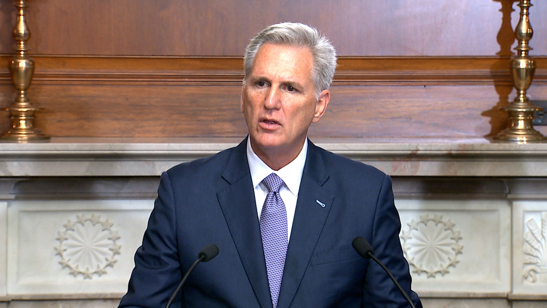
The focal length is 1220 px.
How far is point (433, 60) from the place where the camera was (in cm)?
607

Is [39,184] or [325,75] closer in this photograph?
[325,75]

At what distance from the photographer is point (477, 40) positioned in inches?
238

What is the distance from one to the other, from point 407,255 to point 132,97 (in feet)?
5.07

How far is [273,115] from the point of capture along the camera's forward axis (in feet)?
12.0

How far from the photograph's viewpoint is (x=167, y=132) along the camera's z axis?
5.99 m

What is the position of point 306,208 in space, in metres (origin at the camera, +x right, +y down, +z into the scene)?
(0.10, 0.17, 3.75)

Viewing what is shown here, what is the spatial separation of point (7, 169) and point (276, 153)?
1890 mm

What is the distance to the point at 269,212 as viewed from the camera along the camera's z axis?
3729 millimetres

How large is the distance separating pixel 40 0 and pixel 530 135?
2.43m

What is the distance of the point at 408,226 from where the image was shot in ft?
18.8

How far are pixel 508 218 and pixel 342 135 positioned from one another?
912 mm

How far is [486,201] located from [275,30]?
90.3 inches

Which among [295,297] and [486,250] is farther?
[486,250]

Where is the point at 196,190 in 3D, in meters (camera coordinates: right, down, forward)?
(-0.24, 0.11, 3.80)

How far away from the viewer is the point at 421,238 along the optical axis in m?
5.73

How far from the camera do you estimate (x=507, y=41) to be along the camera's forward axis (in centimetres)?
606

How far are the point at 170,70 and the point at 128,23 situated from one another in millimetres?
308

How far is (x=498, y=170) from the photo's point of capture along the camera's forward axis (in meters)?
5.38

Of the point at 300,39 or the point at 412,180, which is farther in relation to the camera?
the point at 412,180

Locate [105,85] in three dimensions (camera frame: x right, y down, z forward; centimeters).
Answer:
(-82, -34, 600)
